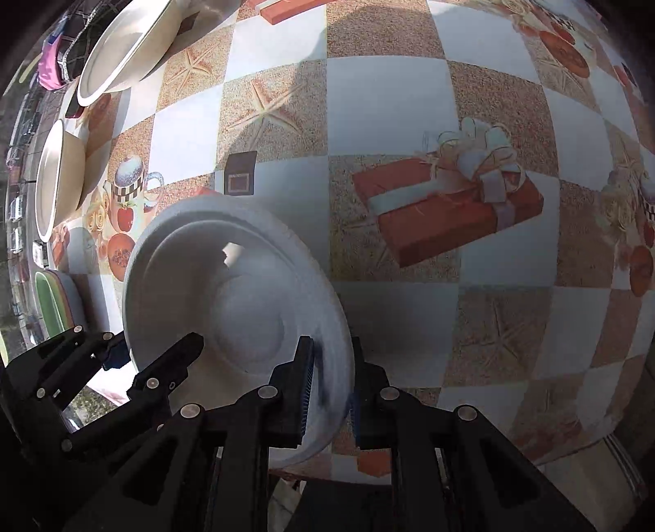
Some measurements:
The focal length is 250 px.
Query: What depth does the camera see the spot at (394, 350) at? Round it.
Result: approx. 17 cm
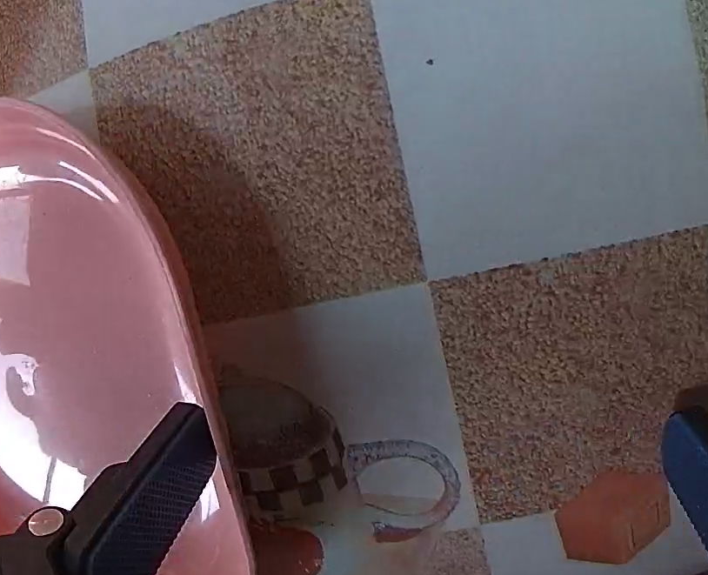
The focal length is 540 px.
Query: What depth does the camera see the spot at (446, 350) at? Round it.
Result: approx. 11 cm
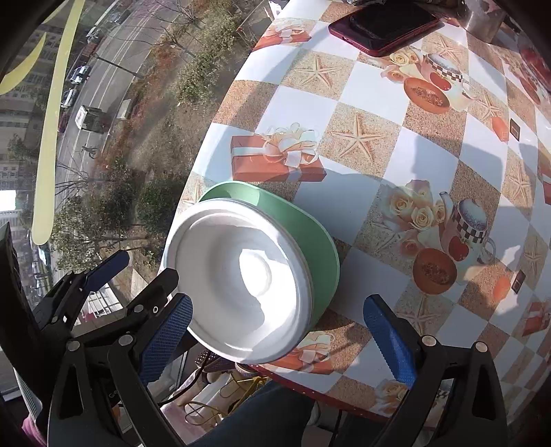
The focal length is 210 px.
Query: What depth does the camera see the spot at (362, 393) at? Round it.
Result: approx. 19 cm
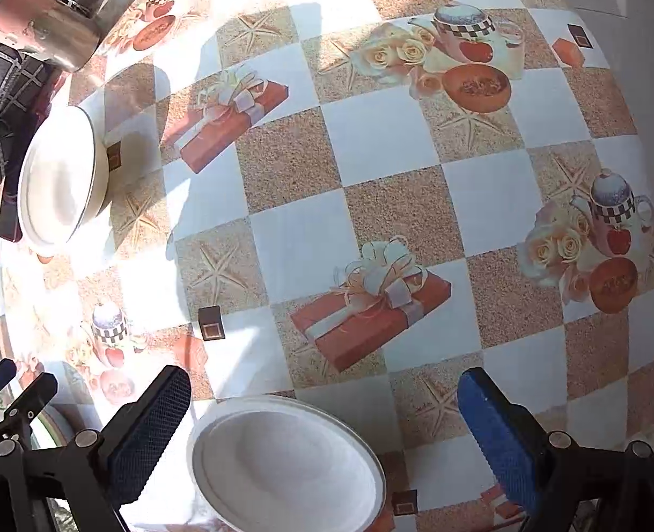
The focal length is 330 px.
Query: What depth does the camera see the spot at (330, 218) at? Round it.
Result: approx. 22 cm
